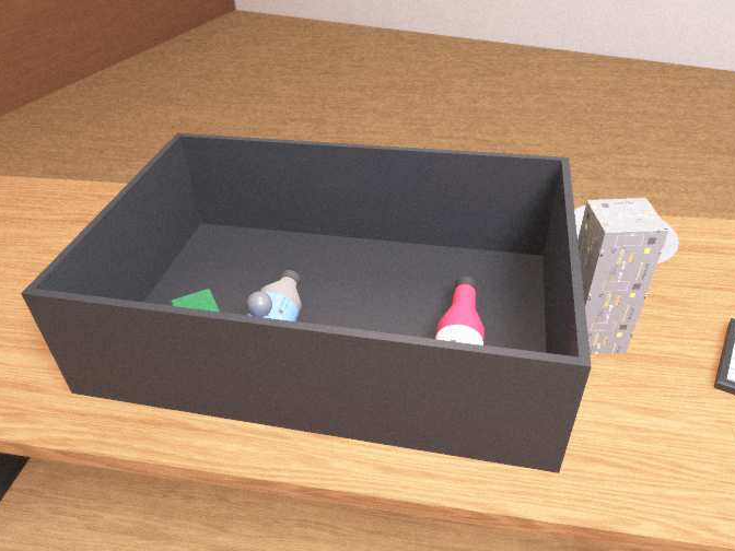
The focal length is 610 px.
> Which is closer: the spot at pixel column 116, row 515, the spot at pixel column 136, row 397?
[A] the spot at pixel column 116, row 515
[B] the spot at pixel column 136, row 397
B
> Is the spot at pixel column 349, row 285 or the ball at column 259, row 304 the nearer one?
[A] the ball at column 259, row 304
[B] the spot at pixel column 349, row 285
A
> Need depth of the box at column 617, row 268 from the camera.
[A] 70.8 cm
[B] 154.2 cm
A
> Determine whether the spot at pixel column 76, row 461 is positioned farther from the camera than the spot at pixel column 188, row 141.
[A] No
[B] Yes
A
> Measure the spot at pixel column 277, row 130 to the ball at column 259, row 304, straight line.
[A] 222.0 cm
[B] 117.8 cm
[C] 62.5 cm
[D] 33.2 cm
A
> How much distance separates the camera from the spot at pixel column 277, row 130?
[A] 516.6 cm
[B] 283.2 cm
B
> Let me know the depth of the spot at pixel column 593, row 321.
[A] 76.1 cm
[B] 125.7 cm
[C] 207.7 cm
A
